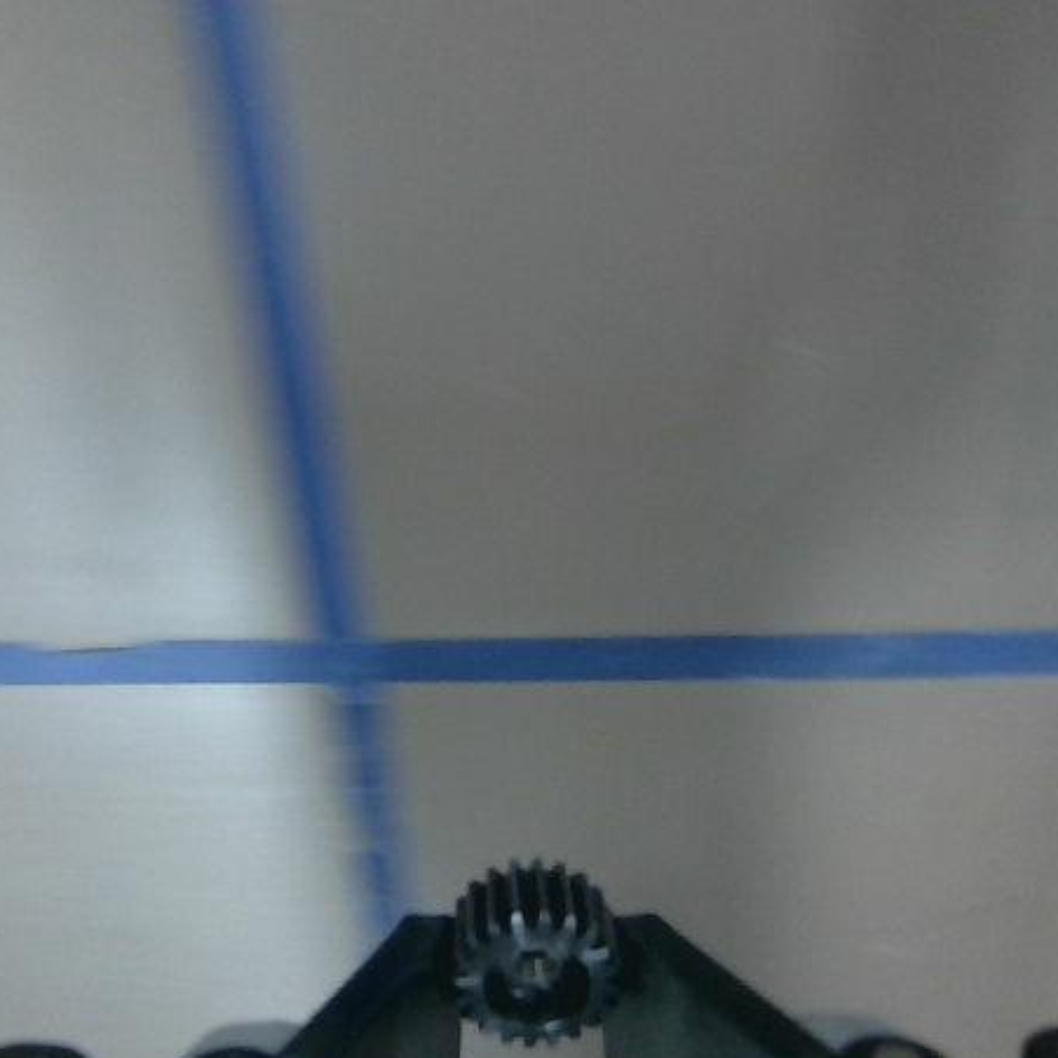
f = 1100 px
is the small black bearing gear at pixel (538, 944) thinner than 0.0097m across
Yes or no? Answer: no
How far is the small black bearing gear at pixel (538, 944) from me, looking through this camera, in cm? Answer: approx. 13.6cm
